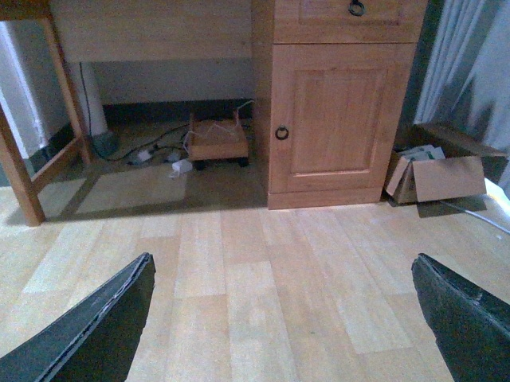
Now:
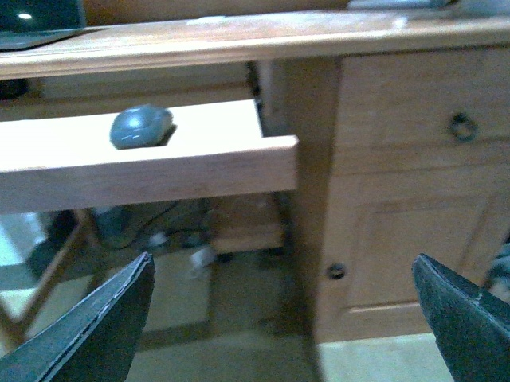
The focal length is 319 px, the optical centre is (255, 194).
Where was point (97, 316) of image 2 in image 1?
on the gripper
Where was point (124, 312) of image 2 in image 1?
on the gripper
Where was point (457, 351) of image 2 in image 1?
on the gripper
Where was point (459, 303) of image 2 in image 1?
on the gripper
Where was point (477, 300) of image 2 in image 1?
on the gripper
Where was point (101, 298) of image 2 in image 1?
on the gripper
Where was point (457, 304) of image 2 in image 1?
on the gripper
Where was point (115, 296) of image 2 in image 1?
on the gripper
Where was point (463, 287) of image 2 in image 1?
on the gripper
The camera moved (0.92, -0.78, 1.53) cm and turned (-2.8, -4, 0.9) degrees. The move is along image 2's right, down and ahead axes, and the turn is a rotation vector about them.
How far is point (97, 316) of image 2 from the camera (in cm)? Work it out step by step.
Same point in image 1: it moves with the camera, so can't triangulate
Depth by eye: about 7.2 cm
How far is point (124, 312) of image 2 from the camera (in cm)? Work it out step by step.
Same point in image 1: it moves with the camera, so can't triangulate
Depth by eye: about 8.2 cm
